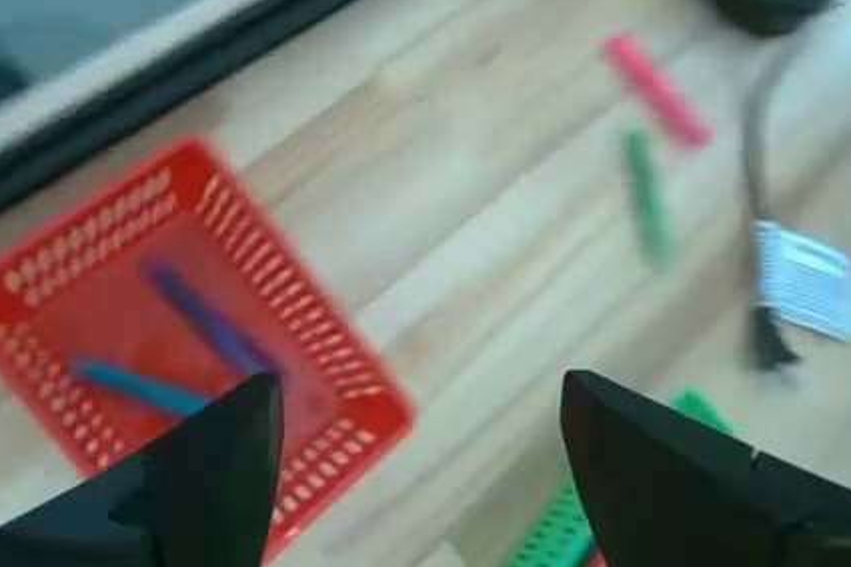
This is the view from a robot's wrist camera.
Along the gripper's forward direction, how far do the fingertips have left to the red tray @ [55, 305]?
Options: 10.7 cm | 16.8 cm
16.8 cm
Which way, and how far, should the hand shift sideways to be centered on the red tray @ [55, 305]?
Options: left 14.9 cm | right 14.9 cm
left 14.9 cm
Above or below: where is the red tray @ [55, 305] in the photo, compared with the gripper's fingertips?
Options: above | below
above
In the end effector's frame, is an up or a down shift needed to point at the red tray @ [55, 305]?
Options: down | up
down
